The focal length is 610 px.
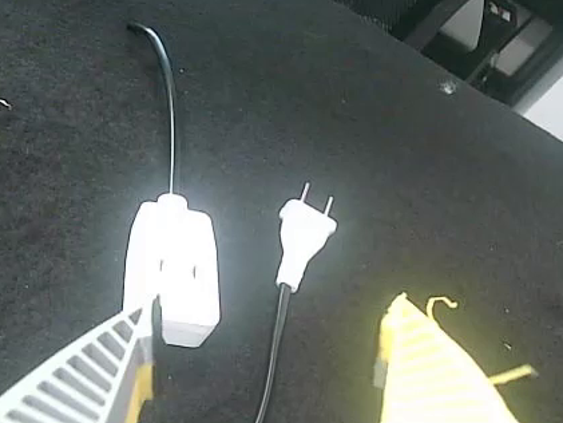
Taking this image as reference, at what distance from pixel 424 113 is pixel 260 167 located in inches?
5.43

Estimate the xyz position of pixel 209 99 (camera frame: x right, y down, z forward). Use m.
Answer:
(-0.036, -0.056, 0.300)

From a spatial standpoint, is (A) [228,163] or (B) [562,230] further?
(B) [562,230]

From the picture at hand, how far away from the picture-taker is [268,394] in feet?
0.70

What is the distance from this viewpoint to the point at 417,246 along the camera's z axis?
0.30 meters

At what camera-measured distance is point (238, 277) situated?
0.24m

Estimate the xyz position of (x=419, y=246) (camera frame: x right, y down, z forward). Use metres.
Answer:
(0.065, 0.017, 0.301)

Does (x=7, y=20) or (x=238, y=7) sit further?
(x=238, y=7)

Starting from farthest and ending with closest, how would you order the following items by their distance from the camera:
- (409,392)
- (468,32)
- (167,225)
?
1. (468,32)
2. (167,225)
3. (409,392)

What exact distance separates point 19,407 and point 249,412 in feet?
0.43

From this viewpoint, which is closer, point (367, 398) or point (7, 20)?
point (367, 398)

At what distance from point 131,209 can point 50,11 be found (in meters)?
0.12

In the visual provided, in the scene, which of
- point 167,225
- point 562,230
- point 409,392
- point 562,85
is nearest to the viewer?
point 409,392

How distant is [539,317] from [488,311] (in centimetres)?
3.0

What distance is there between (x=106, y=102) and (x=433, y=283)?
6.71 inches

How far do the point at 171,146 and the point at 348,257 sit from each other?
9.3cm

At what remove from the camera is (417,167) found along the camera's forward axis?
0.34 meters

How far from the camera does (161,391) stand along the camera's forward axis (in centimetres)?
19.9

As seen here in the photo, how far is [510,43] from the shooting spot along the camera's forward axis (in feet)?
5.18

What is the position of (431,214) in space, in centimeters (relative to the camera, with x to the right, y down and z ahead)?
(7.5, 0.2, 31.9)

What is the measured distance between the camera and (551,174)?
0.39m

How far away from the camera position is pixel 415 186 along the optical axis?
0.33 meters

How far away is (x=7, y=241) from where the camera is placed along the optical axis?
0.21 metres
